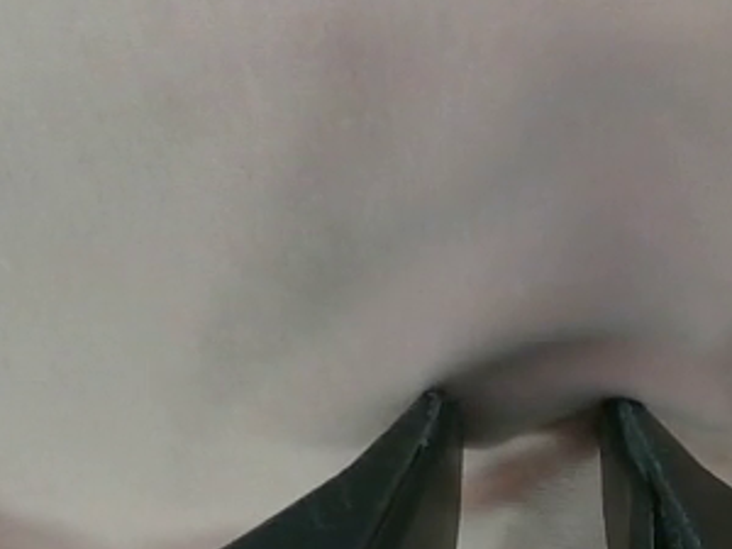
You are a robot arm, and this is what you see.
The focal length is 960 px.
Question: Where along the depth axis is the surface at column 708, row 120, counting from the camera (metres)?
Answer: 0.12 m

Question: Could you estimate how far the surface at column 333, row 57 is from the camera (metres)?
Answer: 0.12 m

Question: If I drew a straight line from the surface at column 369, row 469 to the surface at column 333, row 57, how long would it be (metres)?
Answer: 0.05 m

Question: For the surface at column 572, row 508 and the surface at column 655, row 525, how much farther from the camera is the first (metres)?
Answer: 0.07 m

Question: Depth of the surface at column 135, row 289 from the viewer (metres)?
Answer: 0.15 m

